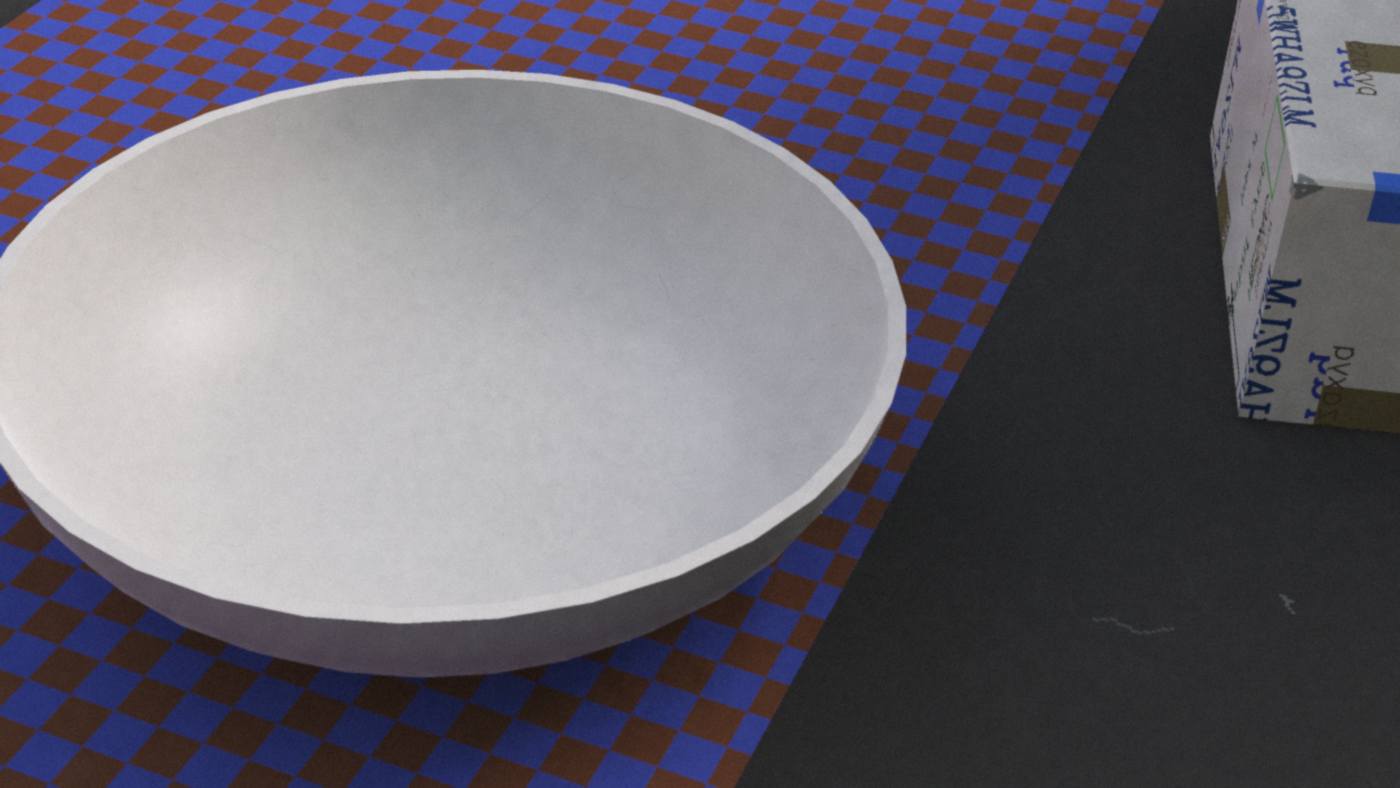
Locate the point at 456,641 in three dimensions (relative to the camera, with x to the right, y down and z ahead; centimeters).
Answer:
(-3.5, 3.5, 30.0)

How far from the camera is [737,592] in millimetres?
362

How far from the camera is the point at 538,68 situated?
502 mm

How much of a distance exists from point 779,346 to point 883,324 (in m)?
0.035

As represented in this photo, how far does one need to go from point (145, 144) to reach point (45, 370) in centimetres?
5.3

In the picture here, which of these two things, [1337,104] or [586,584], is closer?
[586,584]

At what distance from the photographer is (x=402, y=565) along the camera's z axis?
1.178ft

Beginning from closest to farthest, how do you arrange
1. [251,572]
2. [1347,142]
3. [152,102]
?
1. [251,572]
2. [1347,142]
3. [152,102]

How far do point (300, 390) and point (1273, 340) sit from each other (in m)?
0.181

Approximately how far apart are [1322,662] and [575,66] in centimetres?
23.5

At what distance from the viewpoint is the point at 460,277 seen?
0.416m

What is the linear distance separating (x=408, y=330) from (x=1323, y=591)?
0.579ft

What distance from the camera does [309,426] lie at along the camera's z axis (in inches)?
15.26

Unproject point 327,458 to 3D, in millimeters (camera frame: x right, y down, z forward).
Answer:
(-67, 12, 381)

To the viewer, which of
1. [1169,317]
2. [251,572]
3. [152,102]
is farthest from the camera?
[152,102]

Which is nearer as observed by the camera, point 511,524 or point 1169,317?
point 511,524

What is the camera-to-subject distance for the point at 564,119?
1.365 feet

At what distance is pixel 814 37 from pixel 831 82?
0.022 meters

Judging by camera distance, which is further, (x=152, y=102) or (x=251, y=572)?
(x=152, y=102)

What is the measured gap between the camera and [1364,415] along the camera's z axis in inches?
15.71

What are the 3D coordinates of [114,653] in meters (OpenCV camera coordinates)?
(-0.096, 0.043, 0.347)

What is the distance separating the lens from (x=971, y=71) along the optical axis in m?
0.506

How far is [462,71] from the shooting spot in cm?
41.6
